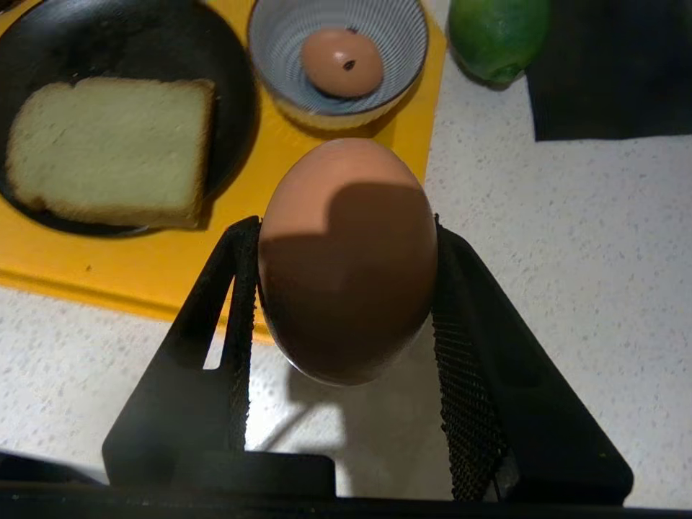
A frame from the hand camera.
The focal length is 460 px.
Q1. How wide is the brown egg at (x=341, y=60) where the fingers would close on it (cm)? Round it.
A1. about 5 cm

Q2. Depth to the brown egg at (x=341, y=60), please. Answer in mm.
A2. about 306 mm

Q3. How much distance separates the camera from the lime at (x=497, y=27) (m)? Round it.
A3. about 0.31 m

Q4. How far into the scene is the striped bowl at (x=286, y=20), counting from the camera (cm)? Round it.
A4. about 31 cm

